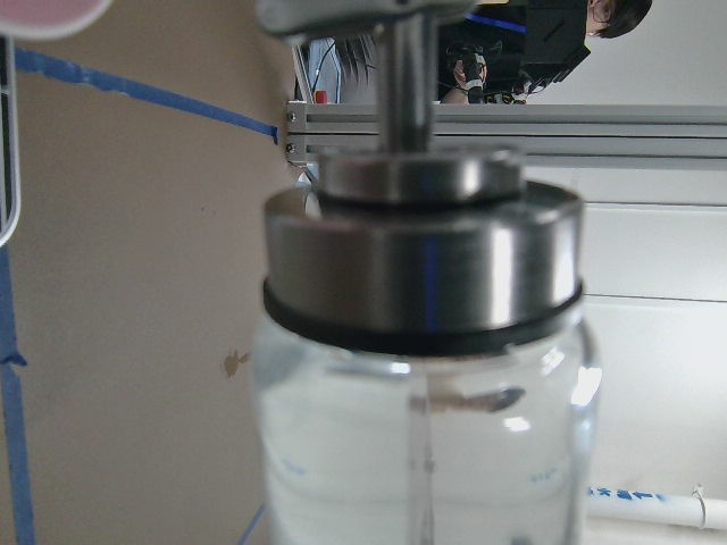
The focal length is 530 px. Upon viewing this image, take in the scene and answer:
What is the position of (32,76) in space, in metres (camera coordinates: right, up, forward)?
(-0.147, 0.086, 0.231)

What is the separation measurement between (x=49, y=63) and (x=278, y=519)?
26.2 cm

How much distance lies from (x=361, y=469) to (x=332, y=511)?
0.093 feet

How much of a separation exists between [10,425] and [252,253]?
0.291m

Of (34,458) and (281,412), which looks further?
(281,412)

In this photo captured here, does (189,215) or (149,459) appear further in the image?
(189,215)

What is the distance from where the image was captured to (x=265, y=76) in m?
0.510

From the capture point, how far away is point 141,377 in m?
0.327

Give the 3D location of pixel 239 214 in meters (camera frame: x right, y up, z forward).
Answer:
(-0.111, 0.050, 0.465)

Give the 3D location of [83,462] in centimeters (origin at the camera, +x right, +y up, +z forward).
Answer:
(-14.9, -10.2, 27.7)

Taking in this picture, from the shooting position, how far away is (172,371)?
0.365 m

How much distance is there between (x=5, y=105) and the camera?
19.4 centimetres

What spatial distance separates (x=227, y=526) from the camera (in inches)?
18.70

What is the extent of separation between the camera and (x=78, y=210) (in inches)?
10.40

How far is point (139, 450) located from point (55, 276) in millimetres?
135

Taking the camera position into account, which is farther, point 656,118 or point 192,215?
point 656,118

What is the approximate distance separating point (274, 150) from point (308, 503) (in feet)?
1.207

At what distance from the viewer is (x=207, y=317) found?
414mm

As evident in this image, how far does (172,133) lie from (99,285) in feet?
0.394

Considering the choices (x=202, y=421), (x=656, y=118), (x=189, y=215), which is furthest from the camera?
(x=656, y=118)

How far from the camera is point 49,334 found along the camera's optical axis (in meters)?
0.248

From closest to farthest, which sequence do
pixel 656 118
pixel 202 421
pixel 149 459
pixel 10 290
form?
1. pixel 10 290
2. pixel 149 459
3. pixel 202 421
4. pixel 656 118

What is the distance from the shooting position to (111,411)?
300 millimetres
